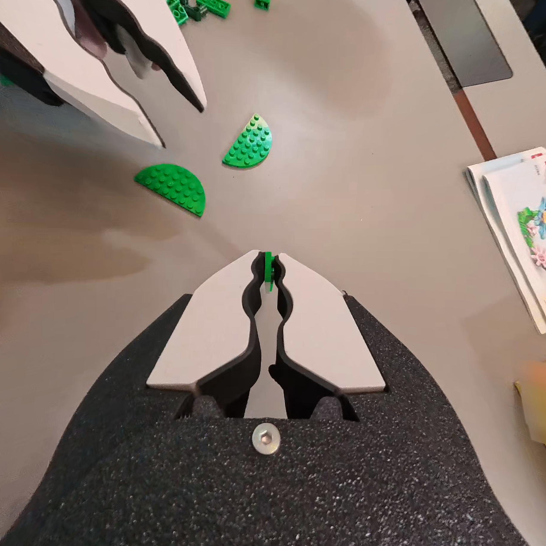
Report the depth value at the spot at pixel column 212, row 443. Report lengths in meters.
0.048 m

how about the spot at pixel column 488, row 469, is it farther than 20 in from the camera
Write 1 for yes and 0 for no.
0

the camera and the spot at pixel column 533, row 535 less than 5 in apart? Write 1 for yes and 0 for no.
0

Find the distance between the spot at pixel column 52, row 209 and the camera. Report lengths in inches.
7.4 in

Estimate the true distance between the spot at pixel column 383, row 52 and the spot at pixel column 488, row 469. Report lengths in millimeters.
451 mm

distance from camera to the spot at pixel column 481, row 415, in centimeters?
23.0 cm

